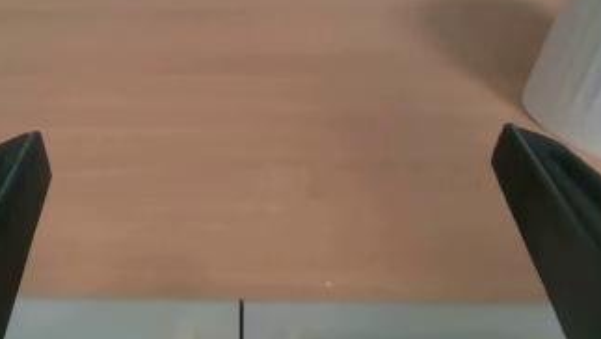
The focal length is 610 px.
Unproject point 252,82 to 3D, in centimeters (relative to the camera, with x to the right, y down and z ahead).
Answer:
(-4.7, -8.1, 56.4)

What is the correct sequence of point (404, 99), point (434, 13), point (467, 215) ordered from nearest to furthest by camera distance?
point (467, 215), point (404, 99), point (434, 13)

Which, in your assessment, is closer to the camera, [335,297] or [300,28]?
[335,297]

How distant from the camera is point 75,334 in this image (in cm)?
40.7

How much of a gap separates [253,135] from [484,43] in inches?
11.11

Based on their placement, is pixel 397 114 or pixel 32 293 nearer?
pixel 32 293

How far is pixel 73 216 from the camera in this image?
417 mm

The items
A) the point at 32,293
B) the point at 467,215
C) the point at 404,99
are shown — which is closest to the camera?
the point at 32,293

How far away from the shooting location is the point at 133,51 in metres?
0.592

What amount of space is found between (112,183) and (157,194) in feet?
0.121

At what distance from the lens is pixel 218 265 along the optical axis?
0.397m

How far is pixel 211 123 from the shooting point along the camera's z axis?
20.07 inches

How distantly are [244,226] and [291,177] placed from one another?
6.2cm

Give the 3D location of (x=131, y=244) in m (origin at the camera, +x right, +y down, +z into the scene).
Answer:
(-0.116, 0.051, 0.402)

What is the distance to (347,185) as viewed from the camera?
18.32 inches

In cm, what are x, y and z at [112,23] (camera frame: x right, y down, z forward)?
(-20.3, -15.7, 63.2)

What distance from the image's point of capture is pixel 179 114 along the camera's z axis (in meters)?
0.518

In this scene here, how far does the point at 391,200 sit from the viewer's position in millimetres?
457

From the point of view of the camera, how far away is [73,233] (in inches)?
15.95

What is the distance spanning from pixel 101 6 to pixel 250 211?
36.2 cm

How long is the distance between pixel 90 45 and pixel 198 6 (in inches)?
5.40

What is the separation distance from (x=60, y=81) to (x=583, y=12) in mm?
439
